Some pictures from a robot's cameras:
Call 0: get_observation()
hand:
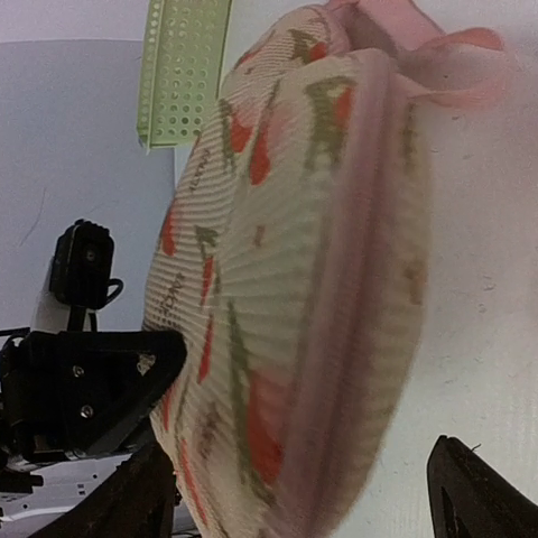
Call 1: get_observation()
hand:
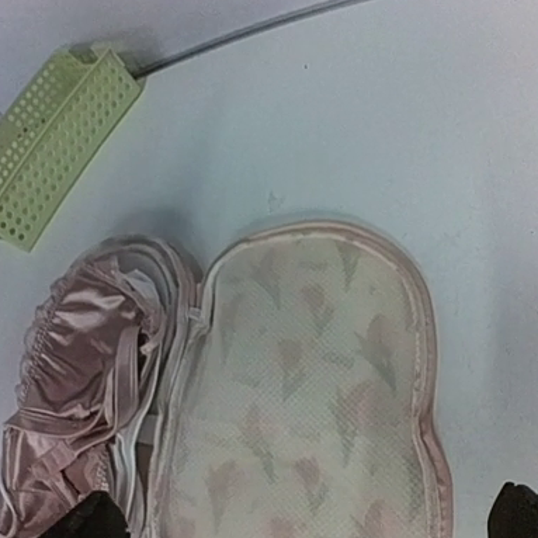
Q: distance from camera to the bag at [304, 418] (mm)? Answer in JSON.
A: {"estimate_mm": 302}
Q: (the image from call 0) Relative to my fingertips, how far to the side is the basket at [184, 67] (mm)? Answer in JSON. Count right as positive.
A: {"right_mm": -138}
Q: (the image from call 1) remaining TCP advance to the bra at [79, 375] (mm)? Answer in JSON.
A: {"estimate_mm": 206}
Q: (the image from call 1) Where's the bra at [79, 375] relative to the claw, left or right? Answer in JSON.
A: {"estimate": "left"}
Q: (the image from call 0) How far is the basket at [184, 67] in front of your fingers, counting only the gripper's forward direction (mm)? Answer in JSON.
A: {"estimate_mm": 405}
